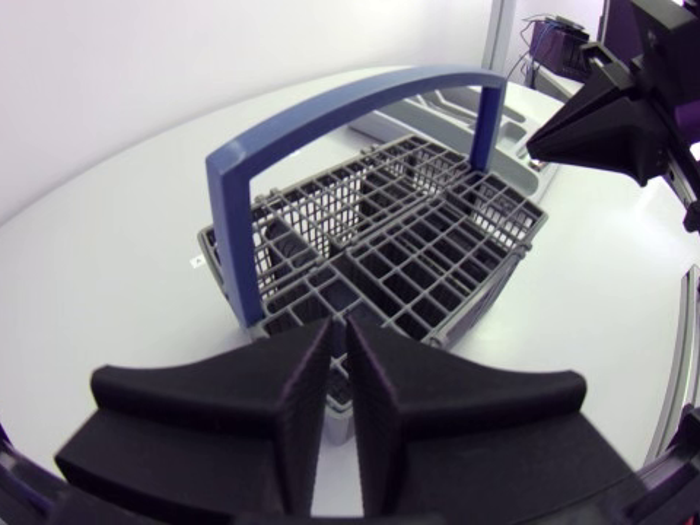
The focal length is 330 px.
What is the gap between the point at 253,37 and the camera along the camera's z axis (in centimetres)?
54.5

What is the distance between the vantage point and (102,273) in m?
0.314

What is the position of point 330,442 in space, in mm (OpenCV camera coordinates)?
(-14, 139, 227)

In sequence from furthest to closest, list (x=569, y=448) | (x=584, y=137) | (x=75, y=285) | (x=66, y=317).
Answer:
(x=75, y=285)
(x=66, y=317)
(x=584, y=137)
(x=569, y=448)

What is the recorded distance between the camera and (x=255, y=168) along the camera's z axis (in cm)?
10.8

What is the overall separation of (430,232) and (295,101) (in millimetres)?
530

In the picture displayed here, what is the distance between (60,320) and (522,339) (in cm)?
49.9

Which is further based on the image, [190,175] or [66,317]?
[190,175]

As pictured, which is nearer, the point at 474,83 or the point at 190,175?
the point at 474,83

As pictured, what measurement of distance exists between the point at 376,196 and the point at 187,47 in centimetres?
53.4

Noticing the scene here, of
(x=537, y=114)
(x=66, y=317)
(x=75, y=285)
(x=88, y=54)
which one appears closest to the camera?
(x=66, y=317)

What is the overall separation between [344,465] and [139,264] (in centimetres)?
30.4

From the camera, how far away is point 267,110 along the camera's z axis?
586 mm

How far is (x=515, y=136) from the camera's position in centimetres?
51.5

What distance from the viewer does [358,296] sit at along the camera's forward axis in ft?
0.578

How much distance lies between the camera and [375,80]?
12.5 centimetres

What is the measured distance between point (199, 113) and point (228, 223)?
1.996ft

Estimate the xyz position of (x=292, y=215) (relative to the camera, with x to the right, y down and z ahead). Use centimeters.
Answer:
(-3.8, -3.1, 21.5)

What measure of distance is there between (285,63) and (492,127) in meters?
0.604

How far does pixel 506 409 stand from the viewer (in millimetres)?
40

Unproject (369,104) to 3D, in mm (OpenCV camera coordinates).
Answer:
(8, -63, 120)

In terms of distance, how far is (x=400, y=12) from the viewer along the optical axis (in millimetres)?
742
